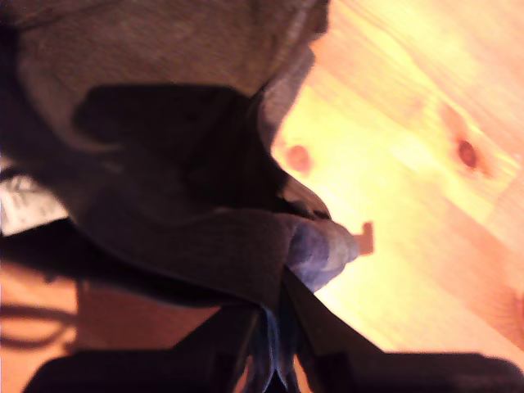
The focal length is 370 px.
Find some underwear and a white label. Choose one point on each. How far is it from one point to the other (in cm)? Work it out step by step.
Underwear: at (163, 163), depth ≈ 20.1 cm
White label: at (24, 205), depth ≈ 18.5 cm
Gap in the image plane ≈ 6.7 cm
Depth gap = 20.1 - 18.5 = 1.6 cm
Total distance = √(gap in the image plane² + depth gap²) = √(6.7² + 1.6²) = 6.9 cm
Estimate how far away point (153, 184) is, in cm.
19.8
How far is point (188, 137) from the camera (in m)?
0.20
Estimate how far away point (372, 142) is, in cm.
22.8
